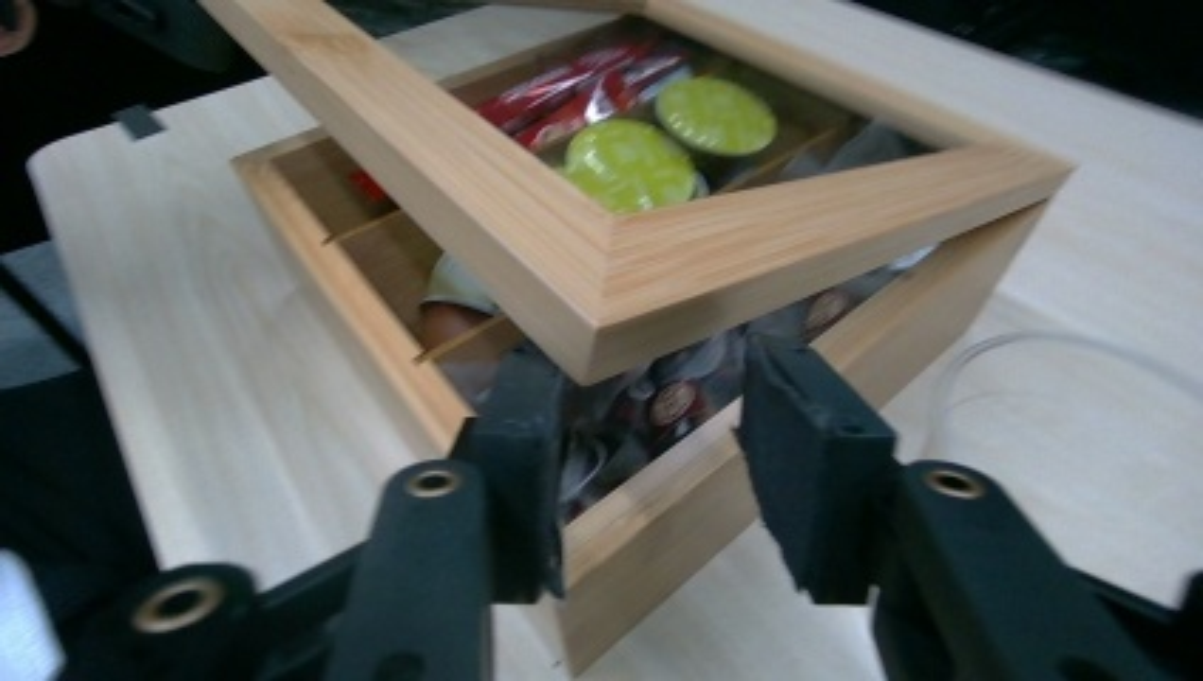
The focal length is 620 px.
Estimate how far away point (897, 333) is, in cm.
19.4
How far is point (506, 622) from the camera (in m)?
0.201
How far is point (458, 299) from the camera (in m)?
0.230
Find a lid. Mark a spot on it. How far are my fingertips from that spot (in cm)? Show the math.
Where the fingertips would meet: pixel (649, 376), depth ≈ 11.2 cm
Lid: pixel (716, 117), depth ≈ 26.5 cm
Ahead = object depth - fingertip depth = 26.5 - 11.2 = 15.3 cm
Right of the fingertips ≈ 4.1 cm
Down from the fingertips ≈ -10.2 cm
Total distance = √(ahead² + right² + down²) = √(15.3² + 4.1² + (-10.2)²) = 18.8 cm
